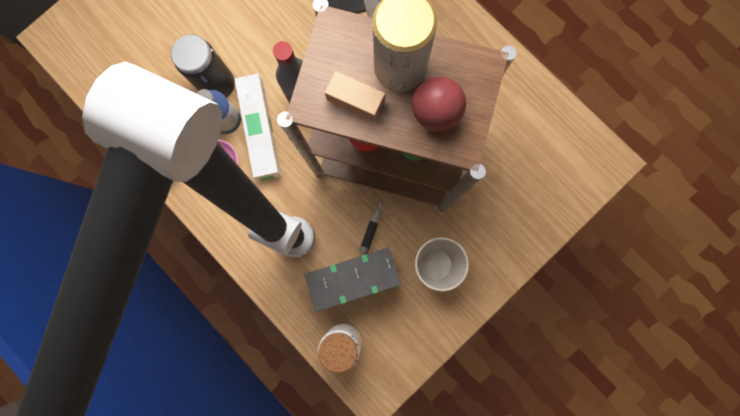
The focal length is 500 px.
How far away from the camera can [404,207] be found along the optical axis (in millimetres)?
962

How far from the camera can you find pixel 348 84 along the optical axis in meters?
0.598

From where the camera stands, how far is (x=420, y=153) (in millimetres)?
614

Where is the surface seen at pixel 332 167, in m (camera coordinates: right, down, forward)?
(-0.072, -0.077, 0.963)

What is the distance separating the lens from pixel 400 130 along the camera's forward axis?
618mm

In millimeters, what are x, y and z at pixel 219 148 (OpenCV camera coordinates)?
(-119, -47, 396)

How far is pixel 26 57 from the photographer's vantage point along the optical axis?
176.8cm

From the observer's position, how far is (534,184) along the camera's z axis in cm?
96.2

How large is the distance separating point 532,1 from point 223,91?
49.74 inches

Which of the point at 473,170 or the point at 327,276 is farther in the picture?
the point at 327,276

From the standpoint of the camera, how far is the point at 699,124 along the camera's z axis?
1686 millimetres

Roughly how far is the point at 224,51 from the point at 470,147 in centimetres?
62.3

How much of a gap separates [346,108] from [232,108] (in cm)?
39.3

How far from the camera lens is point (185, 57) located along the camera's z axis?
33.53 inches

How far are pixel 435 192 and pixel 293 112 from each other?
0.406 metres

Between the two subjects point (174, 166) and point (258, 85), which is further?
point (258, 85)

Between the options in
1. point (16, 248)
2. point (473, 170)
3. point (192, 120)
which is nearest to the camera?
point (192, 120)

